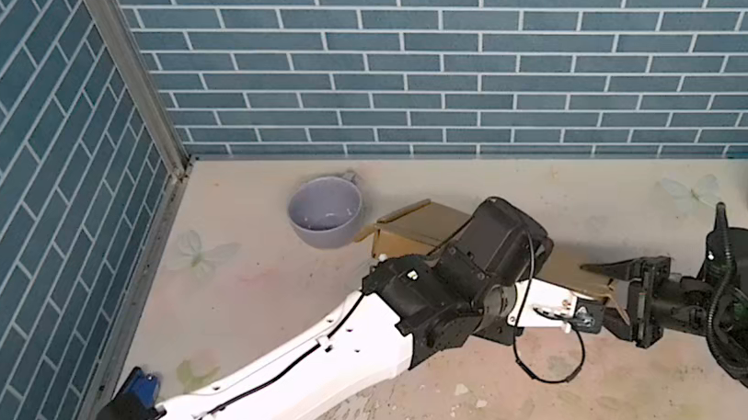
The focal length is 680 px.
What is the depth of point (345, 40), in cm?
108.4
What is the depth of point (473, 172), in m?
1.23
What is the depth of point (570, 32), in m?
1.08
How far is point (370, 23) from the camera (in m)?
1.06
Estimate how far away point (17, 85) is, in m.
0.85
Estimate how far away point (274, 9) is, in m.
1.04
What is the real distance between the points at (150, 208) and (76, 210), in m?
0.24
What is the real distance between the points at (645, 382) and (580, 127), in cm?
48.6
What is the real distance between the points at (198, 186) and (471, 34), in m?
0.56
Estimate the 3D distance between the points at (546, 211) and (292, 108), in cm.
48.4
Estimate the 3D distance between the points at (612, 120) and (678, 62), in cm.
15.6
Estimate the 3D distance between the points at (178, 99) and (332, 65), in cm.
29.1
